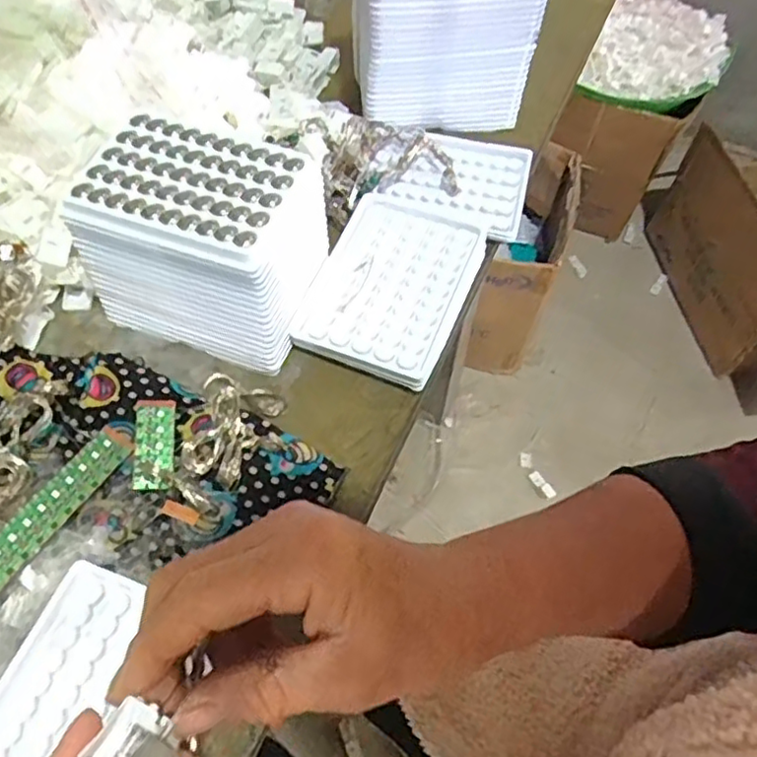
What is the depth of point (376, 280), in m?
0.438
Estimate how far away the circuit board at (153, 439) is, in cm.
38.5
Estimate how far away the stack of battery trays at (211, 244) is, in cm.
41.7
